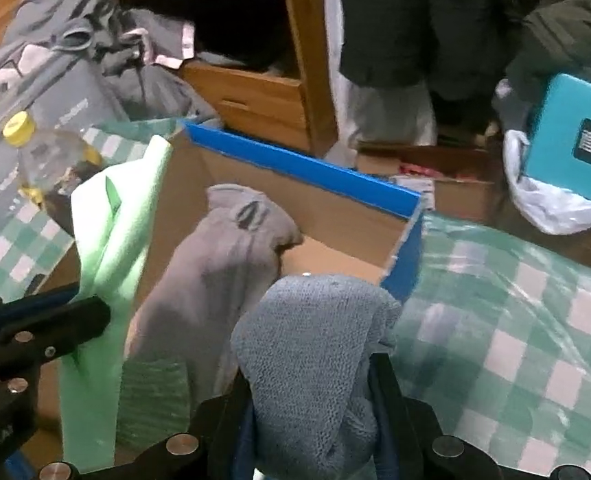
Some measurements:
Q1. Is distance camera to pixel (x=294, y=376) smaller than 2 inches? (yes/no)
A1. no

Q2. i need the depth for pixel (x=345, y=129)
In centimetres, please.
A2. 76.3 centimetres

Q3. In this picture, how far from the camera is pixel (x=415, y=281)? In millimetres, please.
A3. 349 millimetres

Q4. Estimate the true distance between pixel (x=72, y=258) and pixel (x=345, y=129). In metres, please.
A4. 0.572 metres

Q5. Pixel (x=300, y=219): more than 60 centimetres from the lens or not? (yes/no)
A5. no

